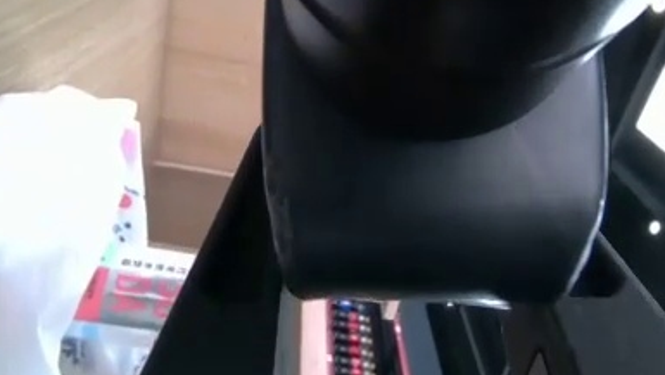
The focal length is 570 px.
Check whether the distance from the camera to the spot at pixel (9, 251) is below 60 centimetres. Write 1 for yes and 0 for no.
1

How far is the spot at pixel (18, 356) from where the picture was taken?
approx. 27.4 centimetres

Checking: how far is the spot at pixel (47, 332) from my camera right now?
approx. 27.7 centimetres

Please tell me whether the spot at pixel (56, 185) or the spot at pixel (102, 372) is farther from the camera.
the spot at pixel (102, 372)

